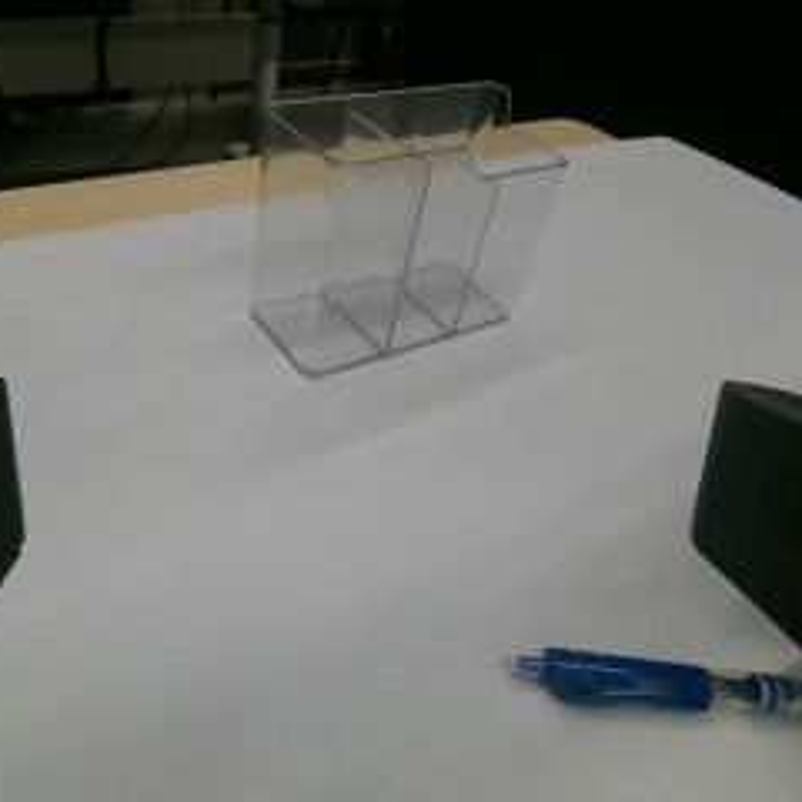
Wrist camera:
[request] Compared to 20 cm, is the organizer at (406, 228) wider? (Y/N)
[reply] N
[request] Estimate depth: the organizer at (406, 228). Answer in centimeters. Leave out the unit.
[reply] 29.5
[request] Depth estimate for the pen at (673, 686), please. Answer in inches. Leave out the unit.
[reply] 8.8
